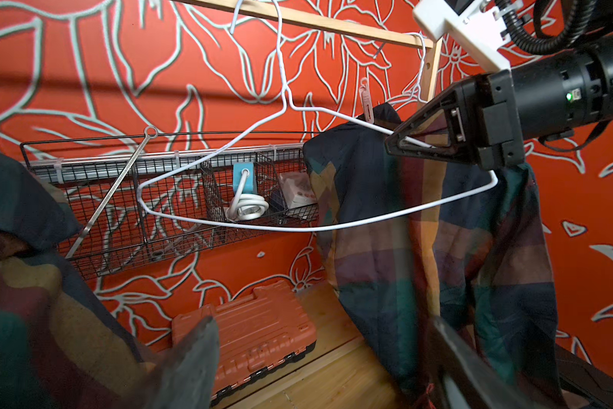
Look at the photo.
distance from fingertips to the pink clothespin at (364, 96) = 35.9 cm
